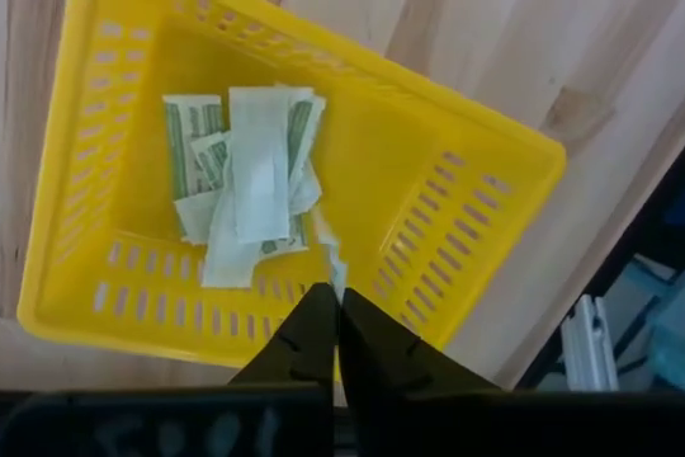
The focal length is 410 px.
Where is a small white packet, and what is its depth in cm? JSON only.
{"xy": [198, 205], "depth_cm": 17.0}
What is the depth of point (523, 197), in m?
0.144
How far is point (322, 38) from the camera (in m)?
0.103
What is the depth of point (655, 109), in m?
0.206
